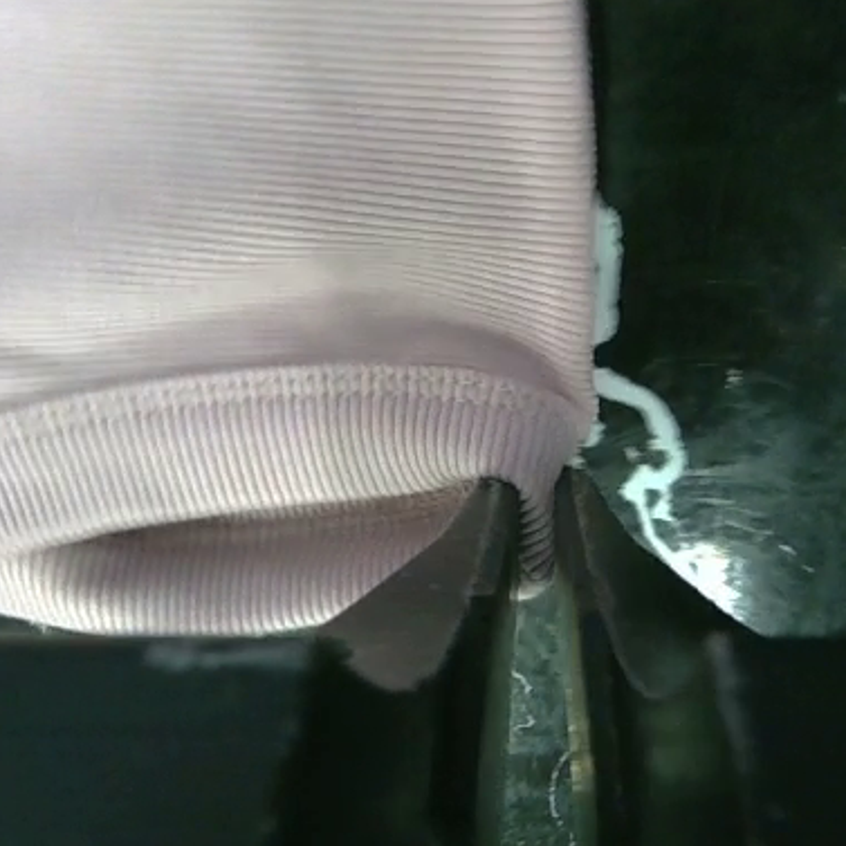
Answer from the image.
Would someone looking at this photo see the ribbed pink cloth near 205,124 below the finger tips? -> No.
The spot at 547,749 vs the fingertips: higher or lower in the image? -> Lower.
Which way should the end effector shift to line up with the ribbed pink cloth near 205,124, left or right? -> Left.
